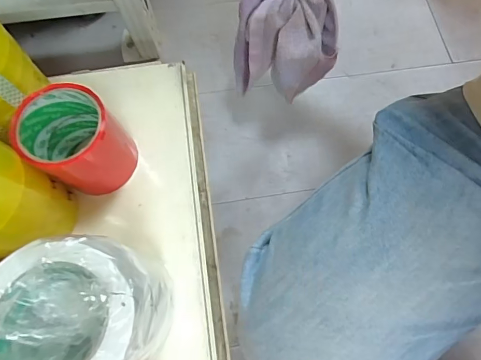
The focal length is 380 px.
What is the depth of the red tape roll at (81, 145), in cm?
42.3
